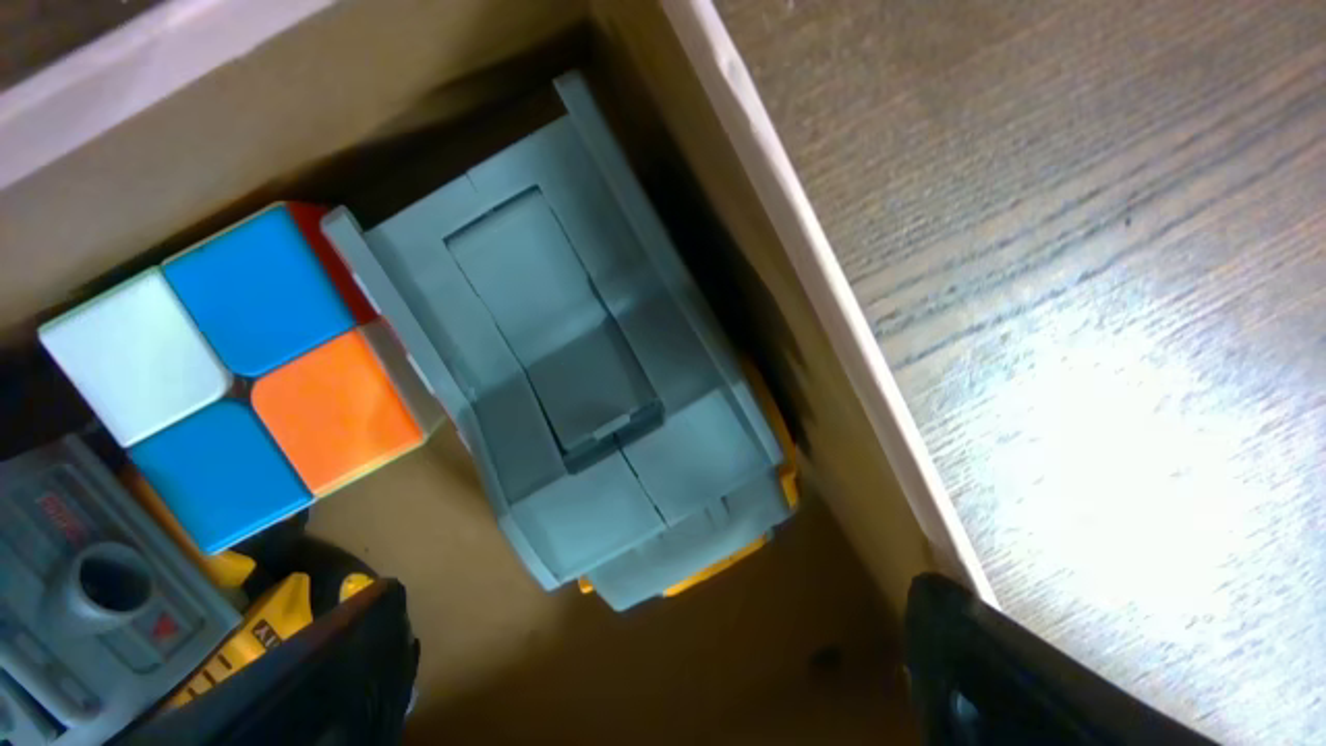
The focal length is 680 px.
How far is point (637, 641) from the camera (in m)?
0.194
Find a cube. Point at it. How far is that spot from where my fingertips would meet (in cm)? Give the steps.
Where the fingertips would meet: at (659, 612), depth ≈ 9.5 cm
Cube: at (127, 345), depth ≈ 11.1 cm
Ahead = object depth − fingertip depth = 11.1 − 9.5 = 1.6 cm
Right of the fingertips ≈ -8.9 cm
Down from the fingertips ≈ -3.9 cm
Straight-line distance = √(ahead² + right² + down²) = √(1.6² + (-8.9)² + (-3.9)²) = 9.8 cm
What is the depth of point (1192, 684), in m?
0.223
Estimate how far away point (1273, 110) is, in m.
0.184
